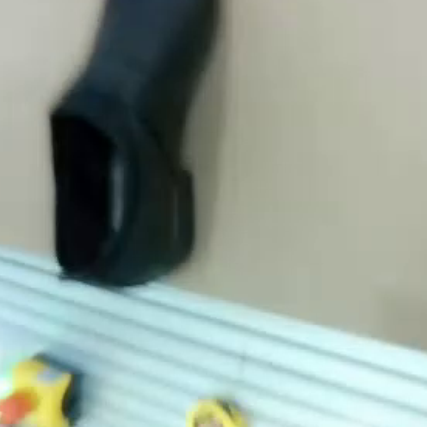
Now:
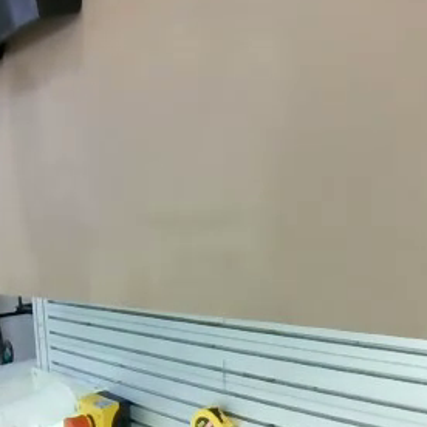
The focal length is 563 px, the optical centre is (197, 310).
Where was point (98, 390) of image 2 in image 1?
[32, 352]
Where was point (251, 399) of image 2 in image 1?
[277, 396]
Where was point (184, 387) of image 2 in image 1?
[174, 367]
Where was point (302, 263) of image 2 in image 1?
out of view
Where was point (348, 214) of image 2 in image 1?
out of view
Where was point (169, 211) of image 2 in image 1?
[266, 162]
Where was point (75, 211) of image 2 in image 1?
hidden
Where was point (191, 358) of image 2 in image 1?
[188, 332]
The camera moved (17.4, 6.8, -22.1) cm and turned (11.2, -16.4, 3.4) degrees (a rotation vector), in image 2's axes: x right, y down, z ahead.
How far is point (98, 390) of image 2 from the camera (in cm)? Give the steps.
Same point in image 1: (32, 352)
Lens distortion: too large to triangulate
Depth ~ 97.5 cm
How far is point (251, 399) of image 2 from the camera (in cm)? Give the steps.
Same point in image 1: (277, 396)
Lens distortion: small
Corrected for the turn = (277, 396) rotated by (-11.2, 16.4, -3.4) degrees = (473, 517)
Shift in x = 473 - 251 = 222 px
Pixels from centre = 473 - 197 = 276 px
Depth = (focal length * move right - pixels from centre * move ahead) / shift = (563 * 17.4 - 276 * (-22.1)) / 222 = (9796.2 - (-6099.6)) / 222 = 15895.8 / 222 = 71.6 cm
